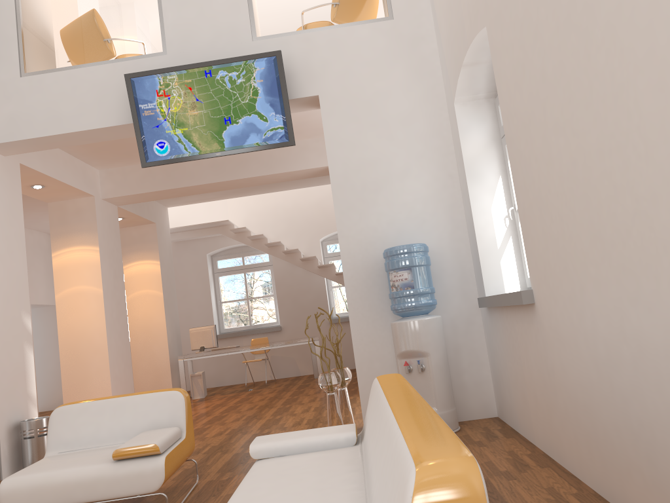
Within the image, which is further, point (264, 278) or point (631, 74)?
point (264, 278)

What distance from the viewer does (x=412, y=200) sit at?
5081 mm

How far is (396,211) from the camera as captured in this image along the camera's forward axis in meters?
5.08

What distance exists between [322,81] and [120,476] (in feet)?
11.8

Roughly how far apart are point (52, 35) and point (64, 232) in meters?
2.88

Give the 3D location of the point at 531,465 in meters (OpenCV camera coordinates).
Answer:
(1.13, 1.23, 3.33)

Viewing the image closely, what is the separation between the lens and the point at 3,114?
17.6 feet

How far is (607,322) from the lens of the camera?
2.37 metres

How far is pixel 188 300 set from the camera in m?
11.6

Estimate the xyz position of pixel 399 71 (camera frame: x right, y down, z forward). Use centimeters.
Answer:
(58, -161, 522)

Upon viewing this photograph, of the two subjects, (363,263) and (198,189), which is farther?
(198,189)

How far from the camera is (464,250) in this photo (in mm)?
5009

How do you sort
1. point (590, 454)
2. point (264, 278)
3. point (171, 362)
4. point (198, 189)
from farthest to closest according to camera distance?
point (264, 278) > point (171, 362) > point (198, 189) > point (590, 454)

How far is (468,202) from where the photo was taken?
4.80 meters

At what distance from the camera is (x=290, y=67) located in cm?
528

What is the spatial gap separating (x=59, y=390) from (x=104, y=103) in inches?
306

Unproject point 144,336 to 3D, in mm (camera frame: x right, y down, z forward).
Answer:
(-3143, 1412, 9595)

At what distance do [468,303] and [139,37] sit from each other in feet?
12.7

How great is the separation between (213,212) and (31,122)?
21.0ft

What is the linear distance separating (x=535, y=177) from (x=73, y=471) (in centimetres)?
299

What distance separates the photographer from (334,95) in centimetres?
522

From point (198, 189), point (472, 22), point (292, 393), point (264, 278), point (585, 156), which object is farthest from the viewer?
point (264, 278)

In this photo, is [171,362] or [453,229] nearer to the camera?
[453,229]
